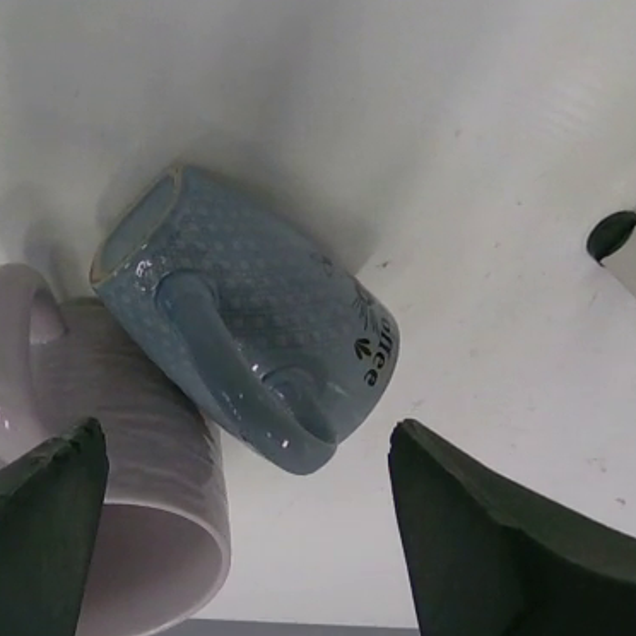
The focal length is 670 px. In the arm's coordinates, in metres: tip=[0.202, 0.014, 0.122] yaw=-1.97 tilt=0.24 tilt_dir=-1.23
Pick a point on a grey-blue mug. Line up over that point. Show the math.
Grey-blue mug: pixel (264, 330)
Spot straight below the gripper: (222, 320)
Error right in the image ≈ 0.012 m
Error up in the image ≈ -0.009 m
Image right, in the arm's axes = (cos(yaw), sin(yaw)) = (cos(-1.97), sin(-1.97)) = (-0.389, -0.921)
Image up, in the arm's axes = (-sin(yaw), cos(yaw)) = (0.921, -0.389)
Move = error right × image right + error up × image up = 0.012 × (-0.389, -0.921) + (-0.009) × (0.921, -0.389) = (-0.013, -0.008) m
Goal = tip + move = (0.202, 0.014) + (-0.013, -0.008) = (0.189, 0.006) m
Length of the move = √((-0.013)² + (-0.008)²) = 0.015 m
Lined up before the move (within 0.02 m)? 0.015 < 0.02, so yes
